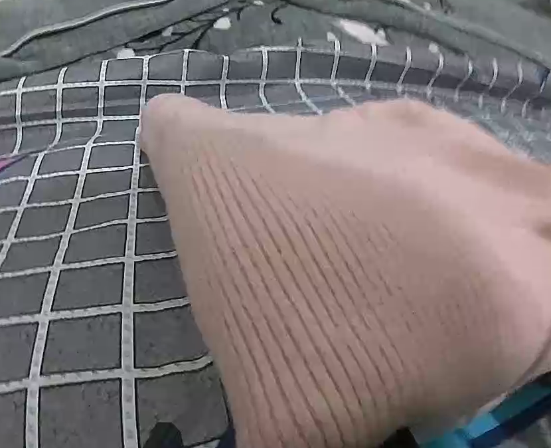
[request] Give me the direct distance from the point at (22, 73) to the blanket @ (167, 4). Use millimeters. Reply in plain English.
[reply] The point at (22, 73) and the blanket @ (167, 4) are 175 millimeters apart.
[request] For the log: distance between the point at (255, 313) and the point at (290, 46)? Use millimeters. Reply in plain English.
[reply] The straight-line distance between the point at (255, 313) and the point at (290, 46) is 383 millimeters.
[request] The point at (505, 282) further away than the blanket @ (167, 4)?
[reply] no
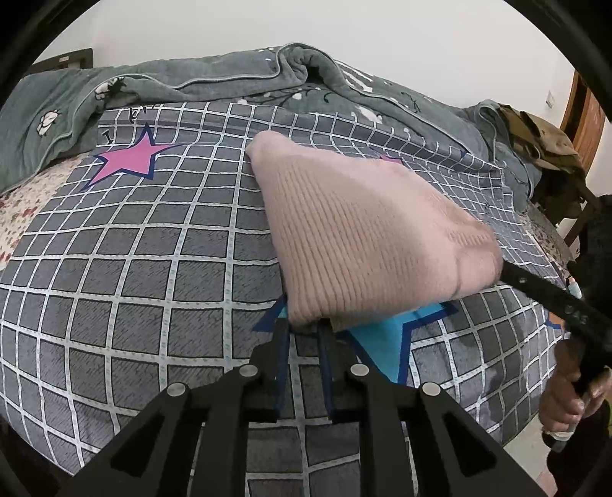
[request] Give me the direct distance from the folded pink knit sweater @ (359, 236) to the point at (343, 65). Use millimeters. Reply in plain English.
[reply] The folded pink knit sweater @ (359, 236) and the point at (343, 65) are 630 millimeters apart.
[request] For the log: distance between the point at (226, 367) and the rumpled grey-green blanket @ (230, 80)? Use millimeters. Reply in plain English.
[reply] The straight-line distance between the point at (226, 367) and the rumpled grey-green blanket @ (230, 80) is 488 millimeters.
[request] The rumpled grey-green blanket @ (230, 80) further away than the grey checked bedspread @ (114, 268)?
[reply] yes
